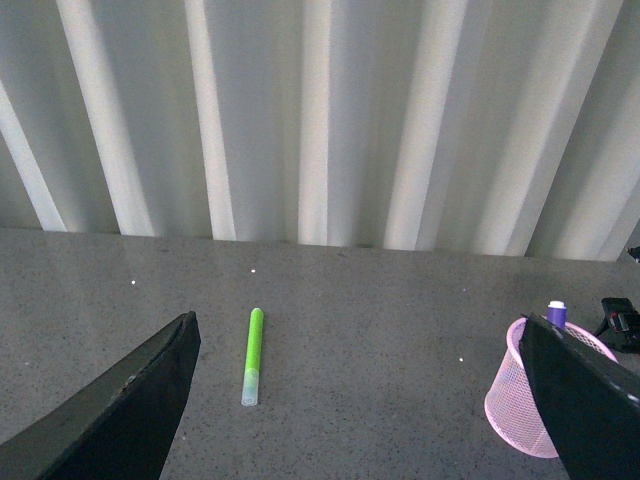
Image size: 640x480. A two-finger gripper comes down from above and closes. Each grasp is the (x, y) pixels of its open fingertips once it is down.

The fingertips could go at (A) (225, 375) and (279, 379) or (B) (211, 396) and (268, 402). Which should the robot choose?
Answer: A

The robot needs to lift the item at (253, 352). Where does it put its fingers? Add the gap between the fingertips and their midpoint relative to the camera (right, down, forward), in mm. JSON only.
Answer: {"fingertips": [[238, 354], [270, 353]], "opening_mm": 37, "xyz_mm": [-75, 124, 457]}

